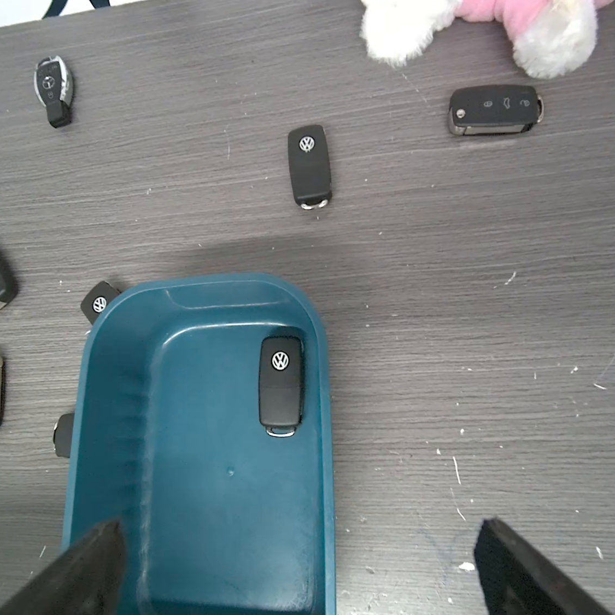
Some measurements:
Prompt: Does the car key at (488, 109) surpass 3 inches in width?
Response: no

Prompt: Camera-to-car key at (488, 109) range? Tell me briefly.
Response: Looks like 11.4 inches.

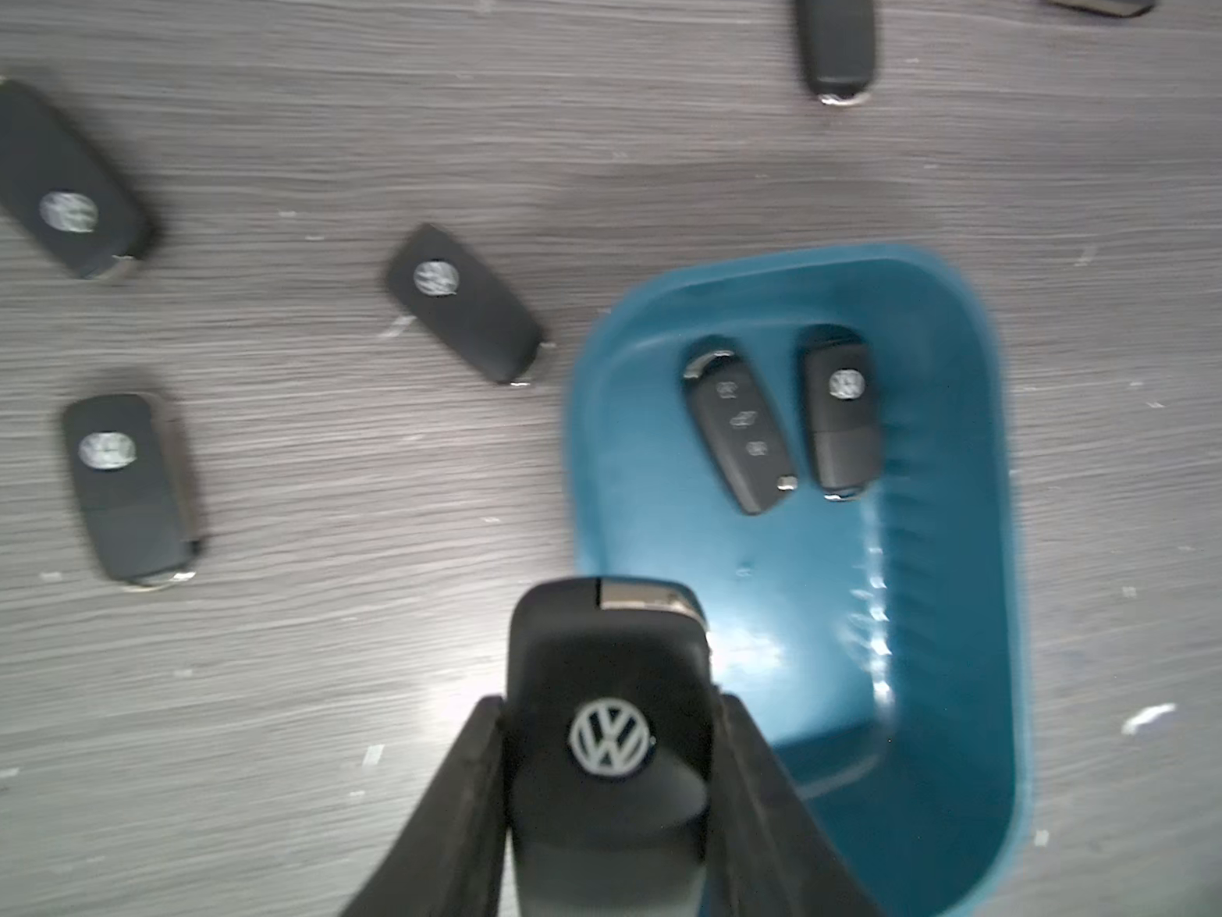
Prompt: Does the black plastic car key at (729, 404) surpass 2.4 inches in width?
Response: no

Prompt: Camera-to-black plastic car key at (729, 404) range? Tell me briefly.
Response: Looks like 8.5 inches.

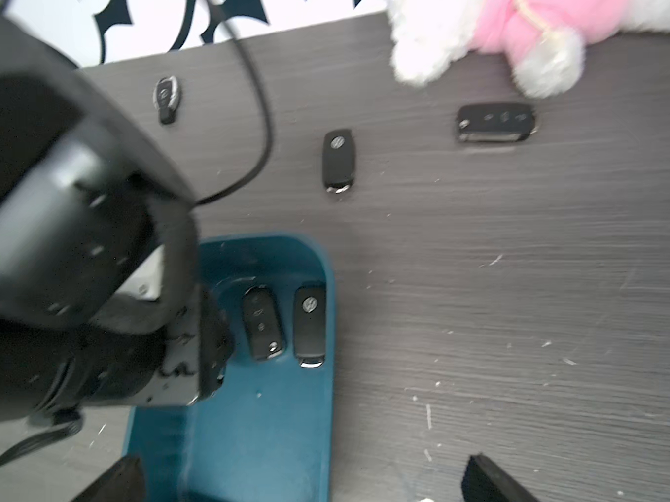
Prompt: Camera-to-car key at (487, 122) range? Tell me briefly.
Response: Looks like 12.4 inches.

